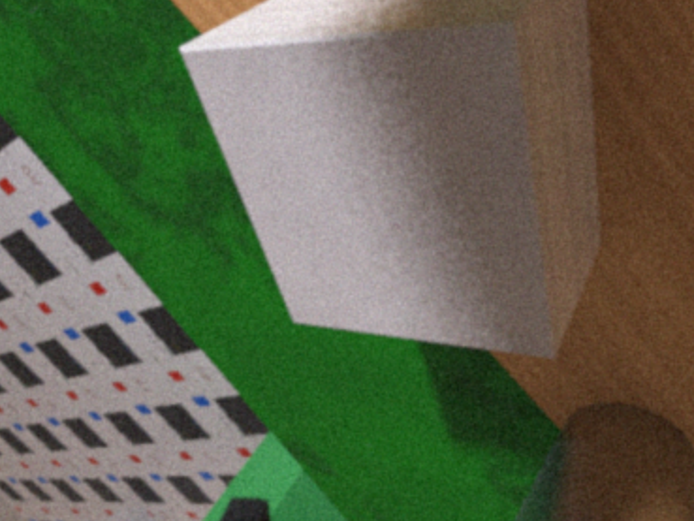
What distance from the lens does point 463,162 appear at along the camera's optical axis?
0.145 m

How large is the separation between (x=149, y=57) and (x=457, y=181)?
154 mm

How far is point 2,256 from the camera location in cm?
228.8

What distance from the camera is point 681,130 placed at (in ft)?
0.557

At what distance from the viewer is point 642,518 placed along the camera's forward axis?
19.5 cm

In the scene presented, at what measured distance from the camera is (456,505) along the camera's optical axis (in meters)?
0.339

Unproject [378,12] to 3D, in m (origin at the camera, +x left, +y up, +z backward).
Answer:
(-0.008, 0.055, -0.152)

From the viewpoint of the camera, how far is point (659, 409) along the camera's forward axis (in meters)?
0.229

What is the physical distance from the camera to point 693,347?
207 millimetres

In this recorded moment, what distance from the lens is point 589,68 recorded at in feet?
0.564

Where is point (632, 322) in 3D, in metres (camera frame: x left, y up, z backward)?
(-0.097, -0.021, -0.213)
